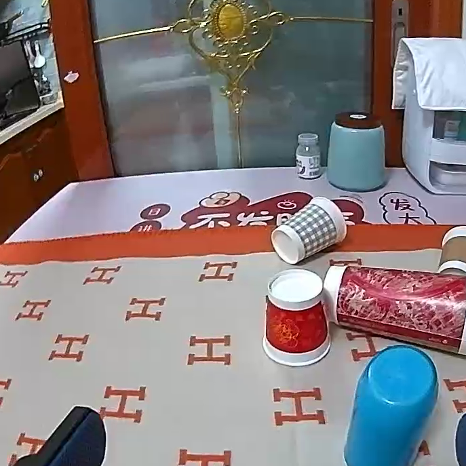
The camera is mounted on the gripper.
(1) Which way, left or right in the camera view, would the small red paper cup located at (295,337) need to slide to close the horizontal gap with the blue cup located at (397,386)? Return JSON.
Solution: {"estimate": "right"}
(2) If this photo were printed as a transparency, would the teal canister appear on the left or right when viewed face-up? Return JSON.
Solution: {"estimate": "right"}
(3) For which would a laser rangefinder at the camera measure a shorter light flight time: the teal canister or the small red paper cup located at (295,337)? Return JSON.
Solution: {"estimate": "the small red paper cup"}
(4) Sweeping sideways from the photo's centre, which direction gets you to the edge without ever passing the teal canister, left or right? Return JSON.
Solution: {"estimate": "left"}
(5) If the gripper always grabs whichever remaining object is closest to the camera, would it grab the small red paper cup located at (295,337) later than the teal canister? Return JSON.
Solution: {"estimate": "no"}
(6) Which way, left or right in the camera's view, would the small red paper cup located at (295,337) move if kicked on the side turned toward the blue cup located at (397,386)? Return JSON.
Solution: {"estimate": "left"}
